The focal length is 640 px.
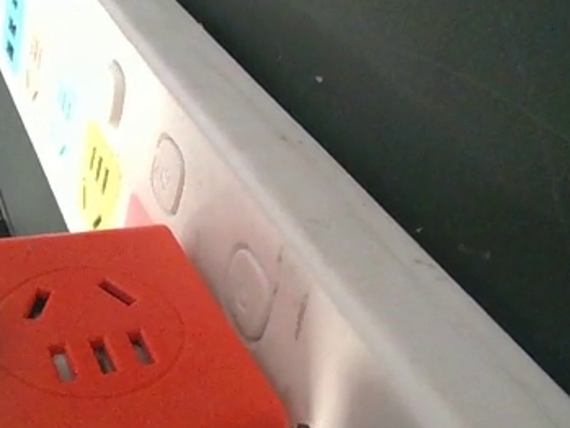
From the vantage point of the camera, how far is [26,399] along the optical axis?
91mm

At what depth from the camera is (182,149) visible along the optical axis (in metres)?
0.143

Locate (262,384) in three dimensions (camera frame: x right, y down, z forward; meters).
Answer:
(-0.004, 0.029, 0.108)

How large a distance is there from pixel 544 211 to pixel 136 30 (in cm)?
11.4

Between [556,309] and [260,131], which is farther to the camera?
[260,131]

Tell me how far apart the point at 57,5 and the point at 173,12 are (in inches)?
2.12

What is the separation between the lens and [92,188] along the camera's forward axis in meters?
0.195

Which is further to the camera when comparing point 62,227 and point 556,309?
point 62,227

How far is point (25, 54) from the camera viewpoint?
25.6cm

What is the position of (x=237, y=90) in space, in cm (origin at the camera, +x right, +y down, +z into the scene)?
(-1.1, -2.9, 15.2)

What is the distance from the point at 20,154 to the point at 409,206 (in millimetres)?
419

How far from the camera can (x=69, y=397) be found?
9.3 centimetres

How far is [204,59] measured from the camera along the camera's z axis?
163 mm

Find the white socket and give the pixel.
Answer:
[368, 342]

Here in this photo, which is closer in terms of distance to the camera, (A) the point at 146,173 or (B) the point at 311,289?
(B) the point at 311,289

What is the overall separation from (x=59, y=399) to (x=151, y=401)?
0.043ft

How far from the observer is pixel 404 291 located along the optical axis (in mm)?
102

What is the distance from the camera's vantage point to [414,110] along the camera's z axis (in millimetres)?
124
